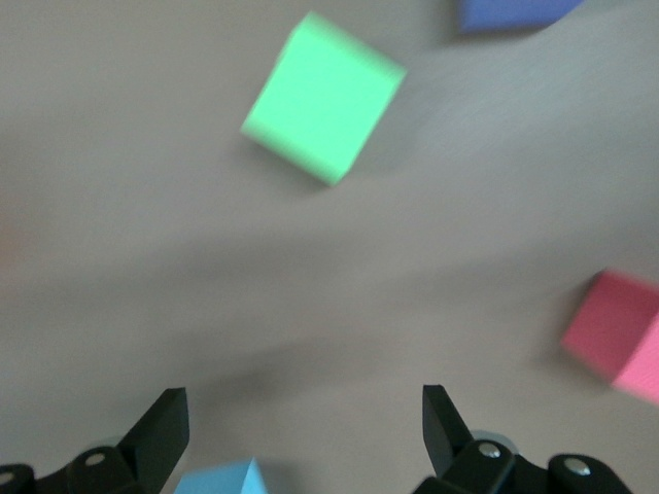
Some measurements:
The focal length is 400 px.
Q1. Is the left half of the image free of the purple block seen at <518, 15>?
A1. yes

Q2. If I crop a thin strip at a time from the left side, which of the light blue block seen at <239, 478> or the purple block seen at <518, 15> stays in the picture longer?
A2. the purple block

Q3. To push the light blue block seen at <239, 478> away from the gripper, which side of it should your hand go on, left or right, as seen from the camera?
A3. right

